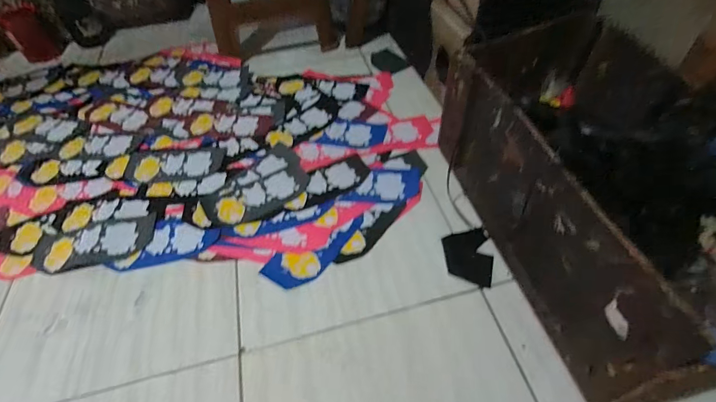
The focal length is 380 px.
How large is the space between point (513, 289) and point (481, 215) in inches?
6.10

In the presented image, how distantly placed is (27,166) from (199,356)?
706 millimetres

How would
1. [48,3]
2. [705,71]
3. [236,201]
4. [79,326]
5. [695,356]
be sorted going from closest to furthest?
[695,356], [705,71], [79,326], [236,201], [48,3]

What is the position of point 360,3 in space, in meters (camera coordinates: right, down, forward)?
(0.007, -0.576, 1.078)

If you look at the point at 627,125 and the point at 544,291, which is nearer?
the point at 544,291

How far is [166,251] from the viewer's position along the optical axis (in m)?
0.724

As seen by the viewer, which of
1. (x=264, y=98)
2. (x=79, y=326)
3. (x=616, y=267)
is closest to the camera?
(x=616, y=267)

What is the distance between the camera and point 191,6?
1399mm

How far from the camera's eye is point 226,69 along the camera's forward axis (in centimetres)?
110.5

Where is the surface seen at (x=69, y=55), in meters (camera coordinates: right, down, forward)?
(-0.929, -0.472, 1.218)

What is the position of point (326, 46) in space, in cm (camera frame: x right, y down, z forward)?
(-9.5, -47.8, 114.8)

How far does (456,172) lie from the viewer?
0.785 meters

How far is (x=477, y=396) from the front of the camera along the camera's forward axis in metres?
0.538

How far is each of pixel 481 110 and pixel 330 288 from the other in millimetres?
408

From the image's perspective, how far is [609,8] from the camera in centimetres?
71.5

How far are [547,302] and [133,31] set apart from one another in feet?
4.891

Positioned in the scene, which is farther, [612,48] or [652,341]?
[612,48]

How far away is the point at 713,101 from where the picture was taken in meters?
0.526

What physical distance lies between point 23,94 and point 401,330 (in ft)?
4.141

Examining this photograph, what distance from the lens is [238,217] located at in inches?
29.95

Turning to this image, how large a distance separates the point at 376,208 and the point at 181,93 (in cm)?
66.9

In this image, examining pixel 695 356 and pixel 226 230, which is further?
pixel 226 230

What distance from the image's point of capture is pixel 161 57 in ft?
3.841
